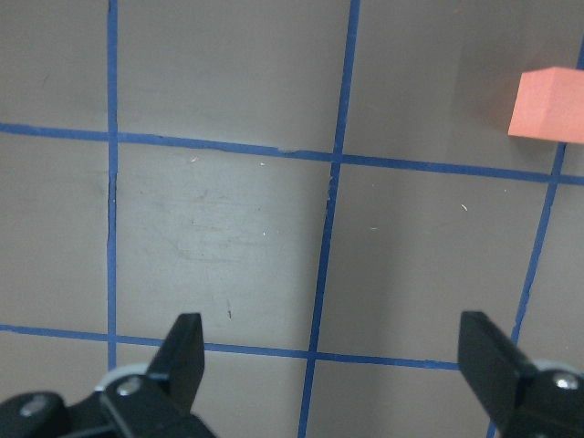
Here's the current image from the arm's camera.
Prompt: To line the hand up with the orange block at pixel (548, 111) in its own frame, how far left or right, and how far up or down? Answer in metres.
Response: 0.212 m to the right, 0.086 m up

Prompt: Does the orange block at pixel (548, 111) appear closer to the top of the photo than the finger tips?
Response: yes

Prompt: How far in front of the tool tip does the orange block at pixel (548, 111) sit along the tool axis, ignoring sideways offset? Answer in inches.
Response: 10.2 in

